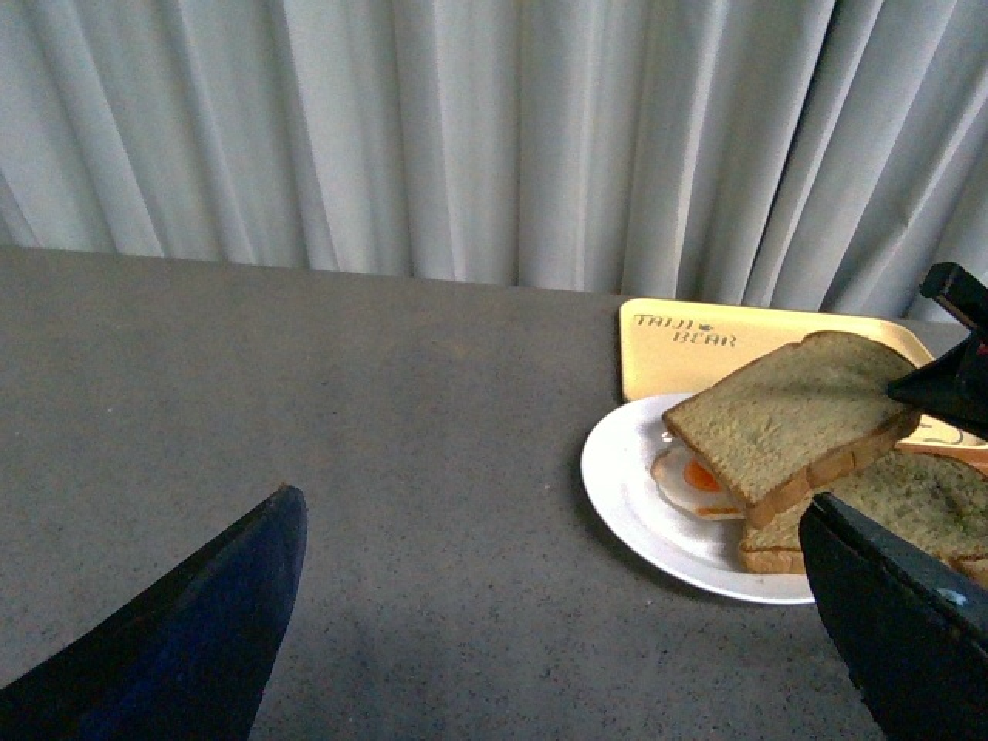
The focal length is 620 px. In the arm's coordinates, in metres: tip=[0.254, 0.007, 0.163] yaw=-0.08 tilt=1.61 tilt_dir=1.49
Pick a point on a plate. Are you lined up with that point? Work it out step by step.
Plate: at (624, 488)
Where the gripper would land if lowered vertically: below the image
Offset right in the image ≈ 0.090 m
Offset up in the image ≈ 0.266 m
Image right, in the arm's axes = (cos(yaw), sin(yaw)) = (cos(-0.08), sin(-0.08)) = (0.997, -0.080)
Image up, in the arm's axes = (-sin(yaw), cos(yaw)) = (0.080, 0.997)
Move = offset right × image right + offset up × image up = 0.090 × (0.997, -0.080) + 0.266 × (0.080, 0.997) = (0.111, 0.258) m
Target = tip + move = (0.254, 0.007) + (0.111, 0.258) = (0.365, 0.265) m
Distance to move = √(0.111² + 0.258²) = 0.281 m
Lined up (within 0.02 m)? 0.281 ≥ 0.02, so no
